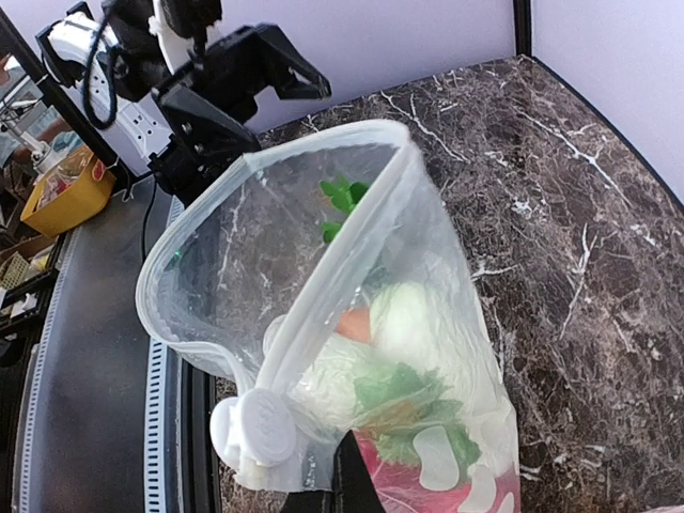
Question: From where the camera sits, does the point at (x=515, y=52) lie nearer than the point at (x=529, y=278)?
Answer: No

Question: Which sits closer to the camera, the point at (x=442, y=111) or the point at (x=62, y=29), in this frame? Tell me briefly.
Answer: I'd say the point at (x=62, y=29).

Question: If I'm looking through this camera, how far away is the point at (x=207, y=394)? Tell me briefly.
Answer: About 44.2 cm.

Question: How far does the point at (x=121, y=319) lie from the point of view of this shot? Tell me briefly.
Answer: I'd estimate 57.2 cm.

